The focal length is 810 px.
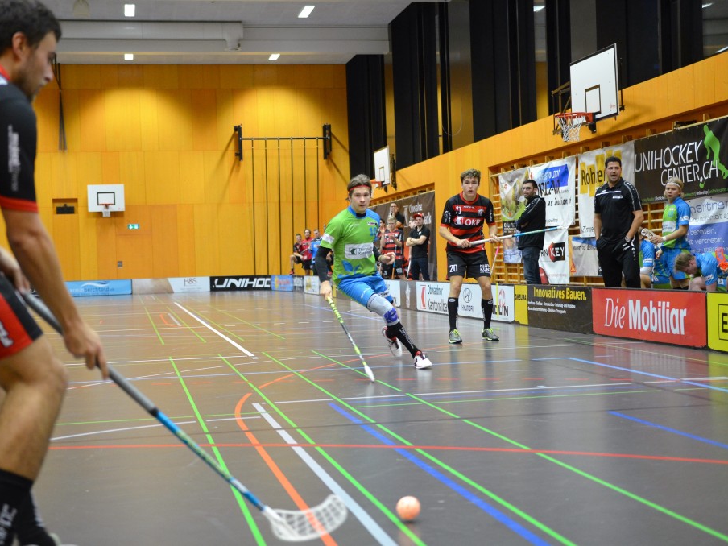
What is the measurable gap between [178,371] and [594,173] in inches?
356

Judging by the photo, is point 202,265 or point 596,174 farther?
point 202,265

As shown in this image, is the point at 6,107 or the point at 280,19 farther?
the point at 280,19

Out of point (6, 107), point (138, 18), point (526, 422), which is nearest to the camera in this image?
point (6, 107)

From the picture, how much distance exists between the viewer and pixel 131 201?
30.1 metres

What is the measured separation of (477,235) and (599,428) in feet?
16.5

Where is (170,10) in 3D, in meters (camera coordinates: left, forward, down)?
(5.90, 24.57, -8.01)

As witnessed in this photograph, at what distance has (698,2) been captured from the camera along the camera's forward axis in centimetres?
1177

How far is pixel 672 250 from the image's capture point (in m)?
10.5

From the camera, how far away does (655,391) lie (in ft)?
19.2

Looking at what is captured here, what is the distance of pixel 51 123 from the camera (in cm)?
2927

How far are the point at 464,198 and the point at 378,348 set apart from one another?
6.53 feet

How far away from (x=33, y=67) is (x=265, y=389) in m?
4.35

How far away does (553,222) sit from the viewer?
15662 millimetres

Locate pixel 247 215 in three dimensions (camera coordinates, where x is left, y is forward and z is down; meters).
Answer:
(4.46, 31.00, -2.21)

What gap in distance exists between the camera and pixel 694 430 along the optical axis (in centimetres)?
455

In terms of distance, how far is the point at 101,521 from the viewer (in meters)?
3.12

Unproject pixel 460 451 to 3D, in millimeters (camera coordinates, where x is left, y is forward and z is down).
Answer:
(-493, 4173, 915)

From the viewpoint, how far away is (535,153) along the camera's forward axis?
1610 cm

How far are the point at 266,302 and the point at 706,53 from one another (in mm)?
12265

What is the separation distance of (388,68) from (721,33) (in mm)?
16840

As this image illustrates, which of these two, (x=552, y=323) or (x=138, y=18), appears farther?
(x=138, y=18)

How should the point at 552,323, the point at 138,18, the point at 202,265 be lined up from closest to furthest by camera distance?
the point at 552,323, the point at 138,18, the point at 202,265
